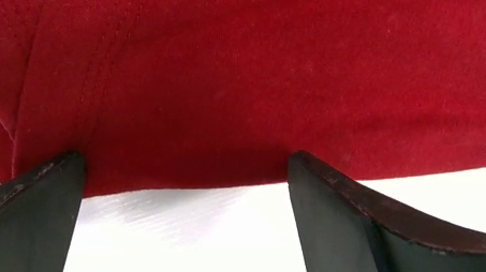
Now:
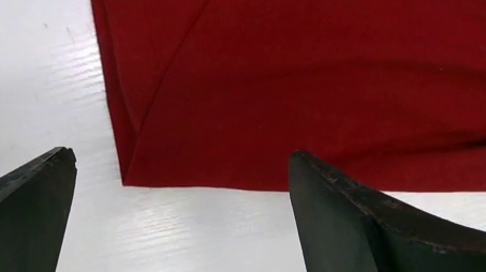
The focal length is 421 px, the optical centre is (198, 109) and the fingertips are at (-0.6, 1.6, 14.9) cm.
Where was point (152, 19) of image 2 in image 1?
out of view
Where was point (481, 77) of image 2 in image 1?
out of view
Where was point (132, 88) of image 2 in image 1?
out of view
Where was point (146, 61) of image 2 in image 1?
out of view
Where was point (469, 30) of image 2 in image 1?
out of view
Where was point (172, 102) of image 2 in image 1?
[57, 73]
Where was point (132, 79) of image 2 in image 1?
out of view
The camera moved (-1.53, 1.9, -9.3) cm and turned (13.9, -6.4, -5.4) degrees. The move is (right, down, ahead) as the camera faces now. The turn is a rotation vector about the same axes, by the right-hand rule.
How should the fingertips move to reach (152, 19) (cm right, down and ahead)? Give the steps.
Match in image 1: out of view, so can't triangulate
Depth ≈ 22.8 cm
Right of the camera = (x - centre x) × depth / focal length = (152 - 198) × 22.8 / 421 = -2.5 cm
Down from the camera = (y - centre y) × depth / focal length = (19 - 109) × 22.8 / 421 = -4.9 cm
From the fingertips = (right, down, depth) - fingertips = (-2.5, -4.9, 22.8) - (-0.6, 1.6, 14.9) = (-1.9, -6.5, 7.9) cm
Is that point where the fingertips would close? no
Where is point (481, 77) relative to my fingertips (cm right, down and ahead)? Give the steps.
Match in image 1: out of view, so can't triangulate
Depth ≈ 23.3 cm
Right of the camera ≈ 15.9 cm
Down from the camera ≈ -1.8 cm
From the fingertips = (right, down, depth) - fingertips = (15.9, -1.8, 23.3) - (-0.6, 1.6, 14.9) = (16.5, -3.4, 8.4) cm
Is that point where the fingertips would close? no
